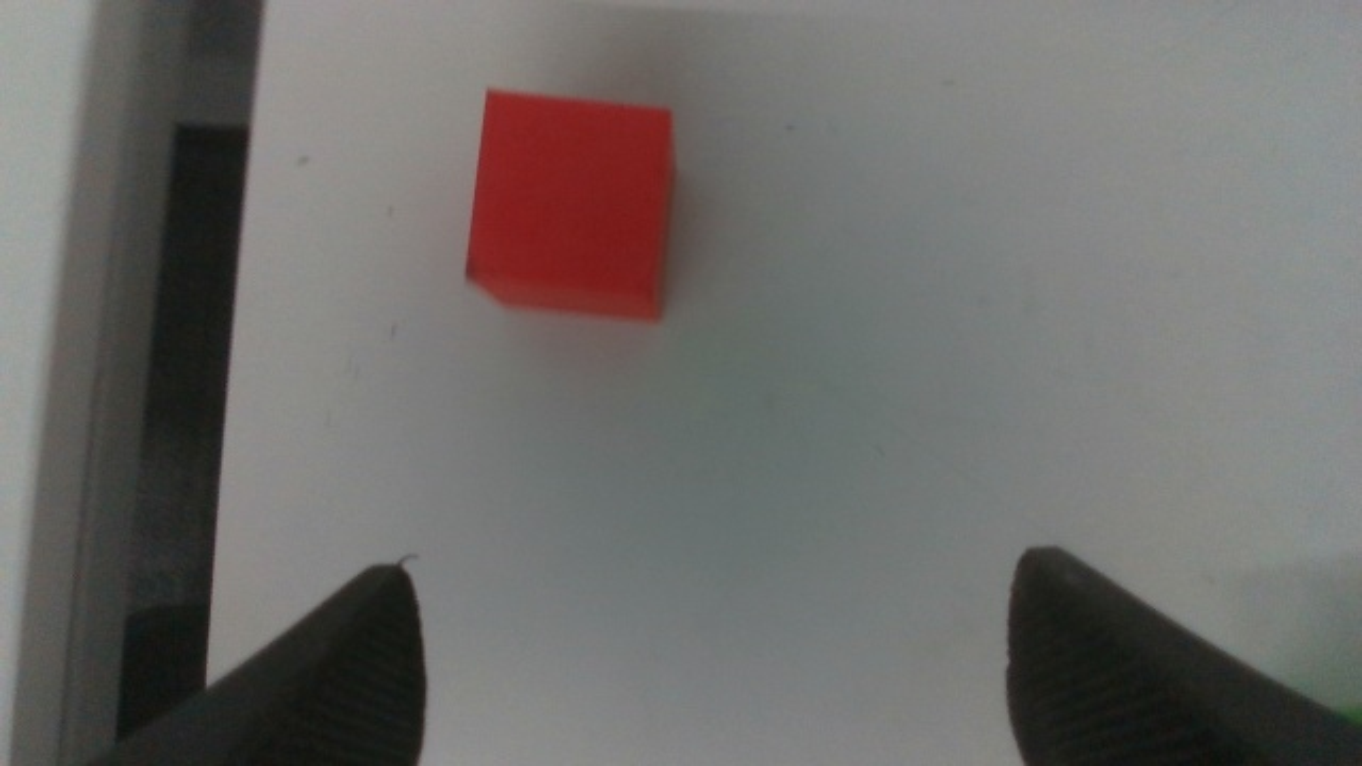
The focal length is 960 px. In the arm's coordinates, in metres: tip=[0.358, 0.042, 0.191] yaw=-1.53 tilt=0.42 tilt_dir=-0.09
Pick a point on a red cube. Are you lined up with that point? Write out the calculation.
Red cube: at (571, 203)
Where the gripper would land: (665, 515)
Offset right in the picture ≈ -0.024 m
Offset up in the picture ≈ 0.087 m
Picture right, in the arm's axes = (cos(yaw), sin(yaw)) = (cos(-1.53), sin(-1.53)) = (0.041, -0.999)
Picture up, in the arm's axes = (-sin(yaw), cos(yaw)) = (0.999, 0.041)
Move = offset right × picture right + offset up × picture up = -0.024 × (0.041, -0.999) + 0.087 × (0.999, 0.041) = (0.086, 0.028) m
Target = tip + move = (0.358, 0.042) + (0.086, 0.028) = (0.444, 0.070) m
Length of the move = √(0.086² + 0.028²) = 0.090 m
Lined up (within 0.02 m)? 0.090 ≥ 0.02, so no
